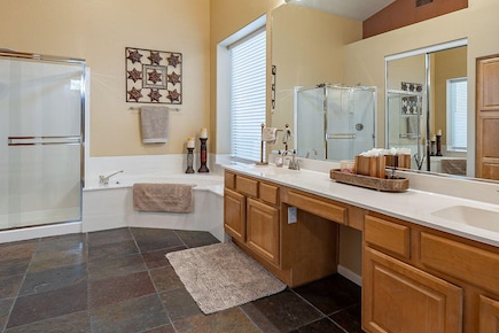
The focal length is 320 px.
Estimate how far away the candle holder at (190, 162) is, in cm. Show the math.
Edge pixels: (191, 147), (189, 173)
True span ~ 35.6 cm
Span in the image = sqrt((191 - 189)**2 + (173 - 147)**2) = 26 px
Depth = focal length * true span / span in the image = 320 * 35.6 / 26 = 438.2 cm
